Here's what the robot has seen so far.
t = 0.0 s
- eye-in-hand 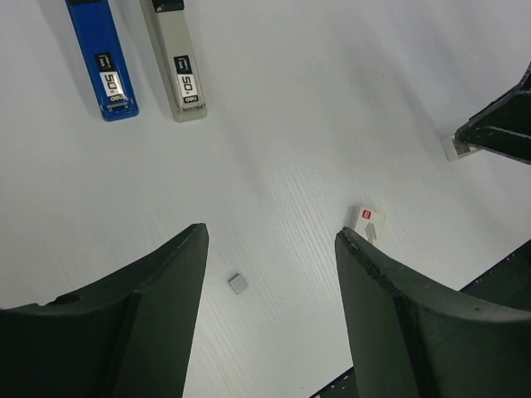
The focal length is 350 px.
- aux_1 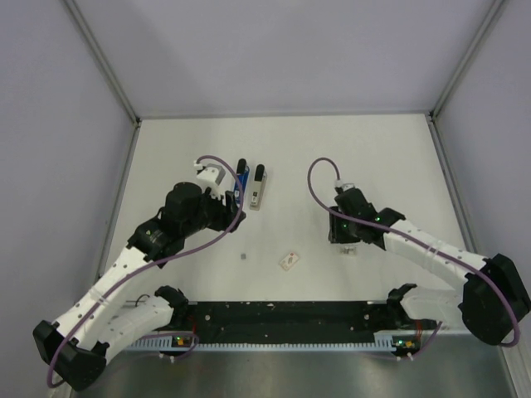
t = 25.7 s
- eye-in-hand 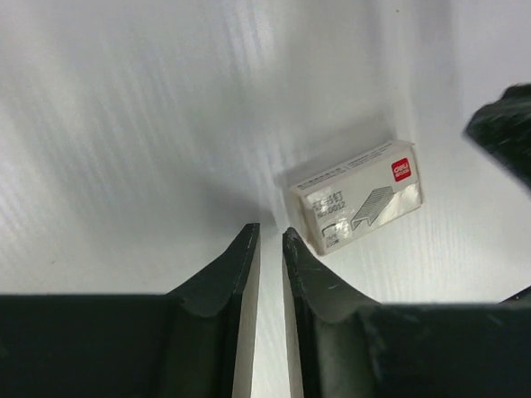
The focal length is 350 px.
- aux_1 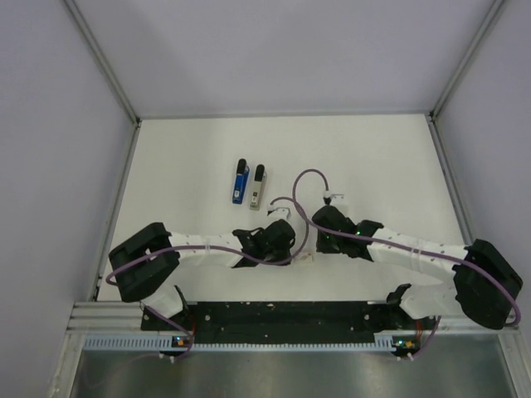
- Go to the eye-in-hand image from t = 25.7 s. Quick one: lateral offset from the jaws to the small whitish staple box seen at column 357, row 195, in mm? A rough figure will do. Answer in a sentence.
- The left-right offset of the small whitish staple box seen at column 357, row 195 with respect to the end effector is 36 mm right.
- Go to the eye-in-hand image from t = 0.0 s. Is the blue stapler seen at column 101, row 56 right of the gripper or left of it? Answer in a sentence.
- Compared with the jaws, the blue stapler seen at column 101, row 56 is off to the left.
